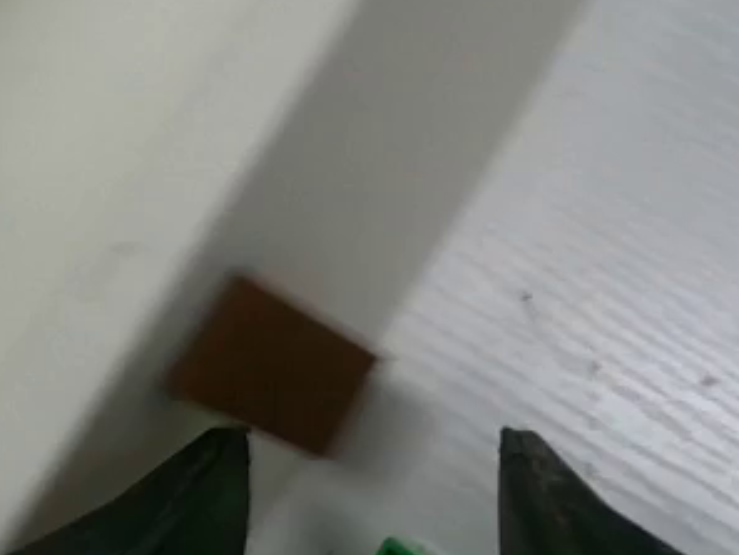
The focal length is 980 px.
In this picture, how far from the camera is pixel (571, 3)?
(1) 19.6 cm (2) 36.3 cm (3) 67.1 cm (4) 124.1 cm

(1) 19.6 cm

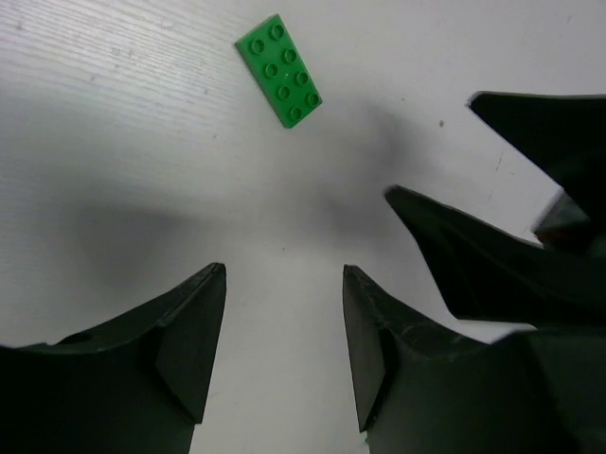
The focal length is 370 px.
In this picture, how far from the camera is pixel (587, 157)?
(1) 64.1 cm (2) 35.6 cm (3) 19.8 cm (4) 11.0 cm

(3) 19.8 cm

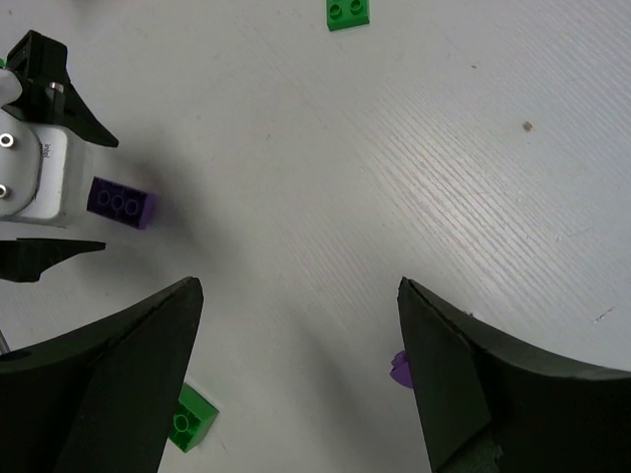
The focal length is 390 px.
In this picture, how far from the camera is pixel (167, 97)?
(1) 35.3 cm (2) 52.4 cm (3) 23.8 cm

(1) 35.3 cm

